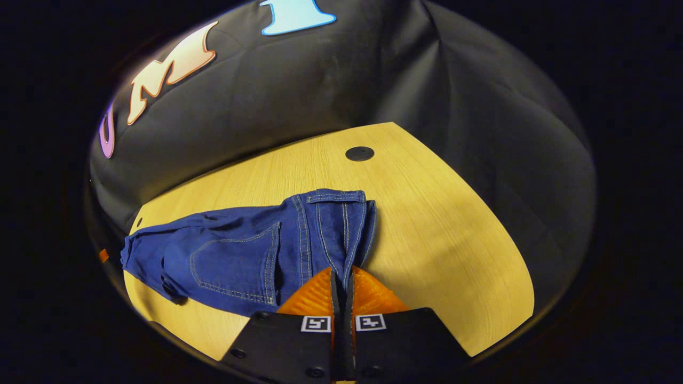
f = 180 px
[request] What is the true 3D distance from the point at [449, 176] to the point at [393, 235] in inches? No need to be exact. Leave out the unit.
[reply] 6
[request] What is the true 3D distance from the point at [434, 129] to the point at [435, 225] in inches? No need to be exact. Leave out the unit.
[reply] 14
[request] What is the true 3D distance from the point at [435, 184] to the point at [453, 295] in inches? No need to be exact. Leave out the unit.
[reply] 7
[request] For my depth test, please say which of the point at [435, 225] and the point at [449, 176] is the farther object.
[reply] point at [449, 176]
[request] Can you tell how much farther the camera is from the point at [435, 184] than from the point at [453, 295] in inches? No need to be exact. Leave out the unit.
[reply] 4
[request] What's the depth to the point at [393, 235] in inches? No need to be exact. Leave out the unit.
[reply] 7
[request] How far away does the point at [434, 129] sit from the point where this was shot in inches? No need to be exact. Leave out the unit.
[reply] 15
